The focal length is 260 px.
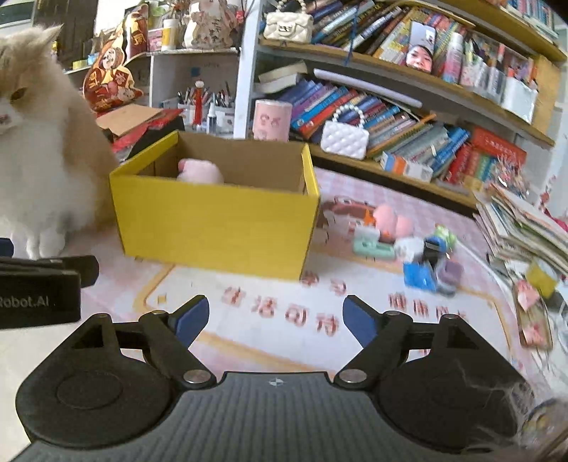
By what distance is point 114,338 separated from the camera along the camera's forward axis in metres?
0.07

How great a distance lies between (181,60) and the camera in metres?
0.87

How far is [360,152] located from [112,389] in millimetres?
728

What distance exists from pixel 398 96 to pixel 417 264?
1.641ft

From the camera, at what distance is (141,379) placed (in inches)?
1.97

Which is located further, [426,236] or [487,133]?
[487,133]

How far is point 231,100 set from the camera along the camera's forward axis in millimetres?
872

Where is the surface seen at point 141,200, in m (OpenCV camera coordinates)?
(-0.151, -0.041, 0.272)

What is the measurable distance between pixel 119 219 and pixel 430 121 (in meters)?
0.79

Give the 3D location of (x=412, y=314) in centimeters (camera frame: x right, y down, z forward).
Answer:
(17.9, 10.2, 30.2)

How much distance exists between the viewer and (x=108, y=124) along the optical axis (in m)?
0.70

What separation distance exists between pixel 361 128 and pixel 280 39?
328 millimetres

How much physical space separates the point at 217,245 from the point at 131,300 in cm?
12.1

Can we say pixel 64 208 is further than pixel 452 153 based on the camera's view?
No

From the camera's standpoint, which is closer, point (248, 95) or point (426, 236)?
point (426, 236)

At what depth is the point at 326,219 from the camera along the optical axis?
1.537ft

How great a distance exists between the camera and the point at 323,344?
0.26 metres

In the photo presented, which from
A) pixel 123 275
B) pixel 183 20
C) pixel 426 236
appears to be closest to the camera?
pixel 123 275

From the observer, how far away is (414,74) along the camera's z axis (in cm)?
51.6

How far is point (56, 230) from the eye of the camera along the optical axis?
289mm

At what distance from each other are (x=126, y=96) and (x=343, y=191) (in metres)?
0.86

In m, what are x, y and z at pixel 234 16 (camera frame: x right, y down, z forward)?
(-0.122, -0.662, 0.589)

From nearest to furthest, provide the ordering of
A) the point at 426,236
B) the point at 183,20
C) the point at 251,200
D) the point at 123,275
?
1. the point at 251,200
2. the point at 123,275
3. the point at 426,236
4. the point at 183,20
